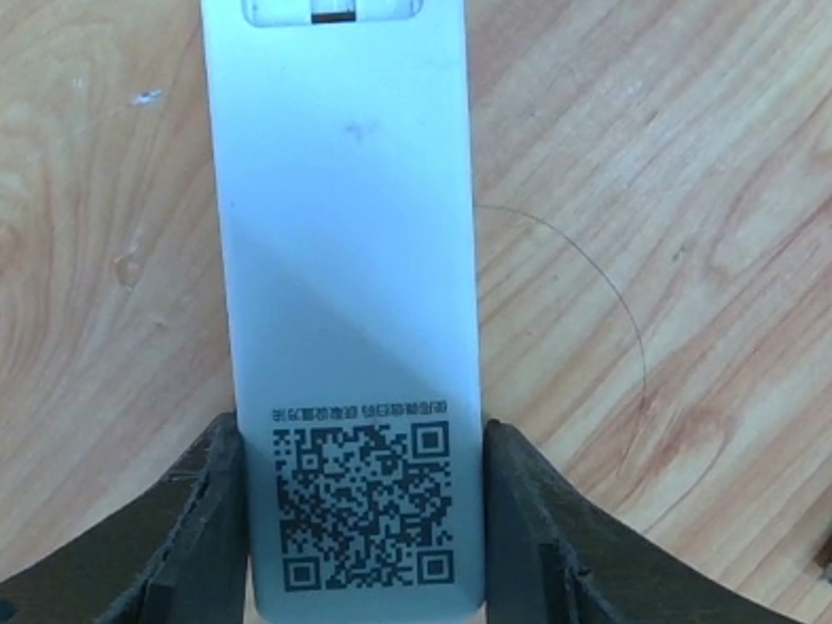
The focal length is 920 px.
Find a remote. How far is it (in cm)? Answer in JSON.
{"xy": [344, 197], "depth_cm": 12.4}
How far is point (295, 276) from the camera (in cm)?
12.6
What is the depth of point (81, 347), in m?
0.150
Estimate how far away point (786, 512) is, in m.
0.155
